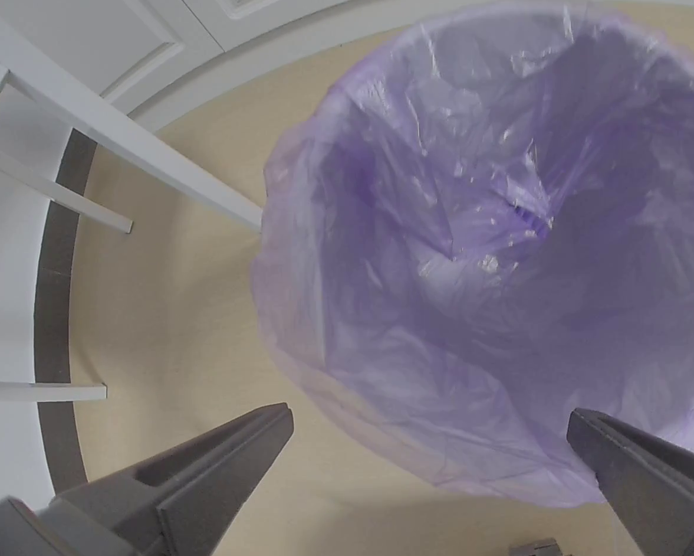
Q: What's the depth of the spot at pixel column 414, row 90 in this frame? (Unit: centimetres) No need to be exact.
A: 14 cm
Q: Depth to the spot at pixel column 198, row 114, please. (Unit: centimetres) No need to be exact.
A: 59 cm
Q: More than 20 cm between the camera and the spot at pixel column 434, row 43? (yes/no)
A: No
